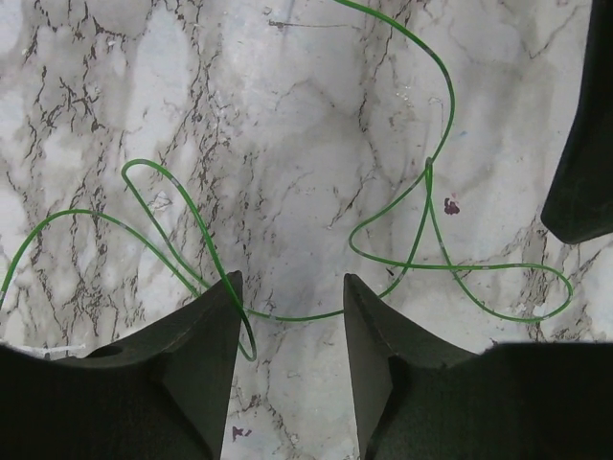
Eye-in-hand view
**depth of the spot at pixel [35, 181]**
The image puts the spot at pixel [35, 181] at a depth of 16.2 cm.

**how far the spot at pixel [35, 181] from the spot at pixel [153, 94]**
The straight-line distance between the spot at pixel [35, 181] and the spot at pixel [153, 94] is 6.4 cm.

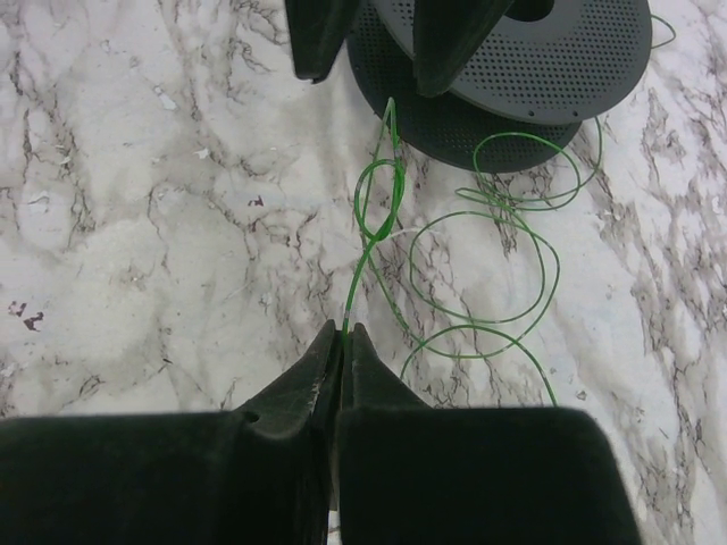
**depth of the spot at pixel [219, 94]**
The image puts the spot at pixel [219, 94] at a depth of 29.1 cm.

**how far the spot at pixel [354, 397] from the spot at pixel [293, 291]**
The straight-line distance between the spot at pixel [354, 397] and the spot at pixel [293, 291] is 19.0 cm.

